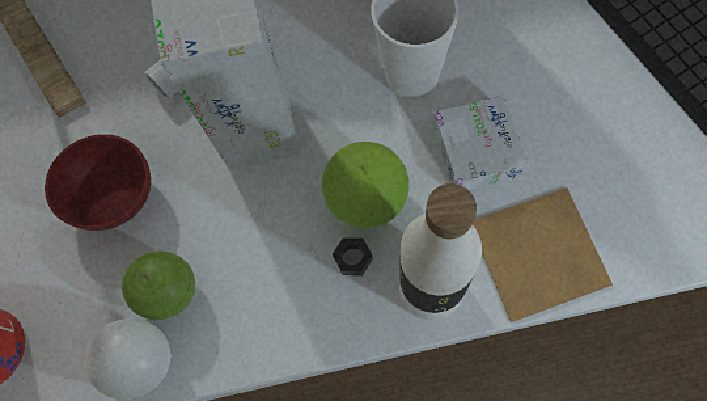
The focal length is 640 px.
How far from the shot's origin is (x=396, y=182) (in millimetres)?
566

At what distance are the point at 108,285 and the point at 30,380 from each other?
0.102 meters

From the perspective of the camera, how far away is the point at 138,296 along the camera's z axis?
55.8 centimetres

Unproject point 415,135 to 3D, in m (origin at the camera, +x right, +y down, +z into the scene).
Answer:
(0.064, -0.066, 0.650)

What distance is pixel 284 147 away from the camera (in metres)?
0.630

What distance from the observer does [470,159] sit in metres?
0.607

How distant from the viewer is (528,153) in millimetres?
636

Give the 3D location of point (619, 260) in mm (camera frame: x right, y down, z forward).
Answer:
(255, 57, 593)

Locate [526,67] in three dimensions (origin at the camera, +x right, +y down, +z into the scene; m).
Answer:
(0.184, -0.141, 0.669)

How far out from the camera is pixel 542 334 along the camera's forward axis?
1.256 meters

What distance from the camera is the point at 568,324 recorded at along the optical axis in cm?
125.9

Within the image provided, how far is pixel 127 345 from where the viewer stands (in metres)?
0.533

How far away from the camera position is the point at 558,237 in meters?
0.601
